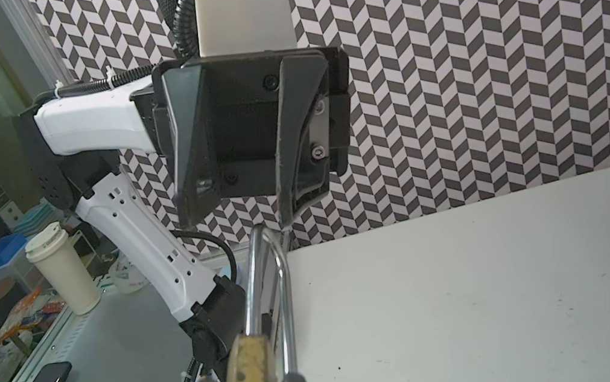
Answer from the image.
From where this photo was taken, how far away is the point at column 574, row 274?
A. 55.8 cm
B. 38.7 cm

A.

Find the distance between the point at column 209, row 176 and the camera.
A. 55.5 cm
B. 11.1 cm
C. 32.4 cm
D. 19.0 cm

D.

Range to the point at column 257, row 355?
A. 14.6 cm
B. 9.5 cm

B.

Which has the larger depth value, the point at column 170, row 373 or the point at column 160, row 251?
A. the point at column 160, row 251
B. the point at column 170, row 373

B.

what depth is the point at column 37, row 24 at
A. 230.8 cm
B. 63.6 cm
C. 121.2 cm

B.

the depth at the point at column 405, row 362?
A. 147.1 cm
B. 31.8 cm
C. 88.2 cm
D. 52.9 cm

D.

